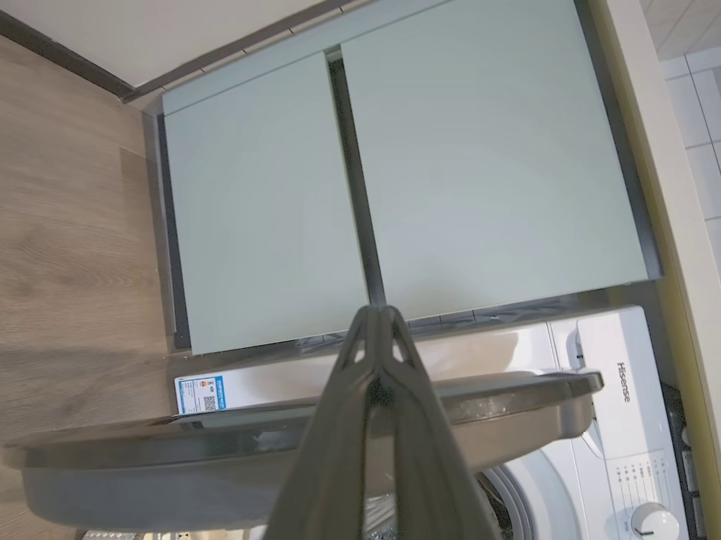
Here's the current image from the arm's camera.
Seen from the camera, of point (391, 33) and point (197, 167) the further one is point (197, 167).
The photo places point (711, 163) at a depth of 846 mm.
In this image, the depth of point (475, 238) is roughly 529 mm.
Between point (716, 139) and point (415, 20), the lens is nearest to point (415, 20).
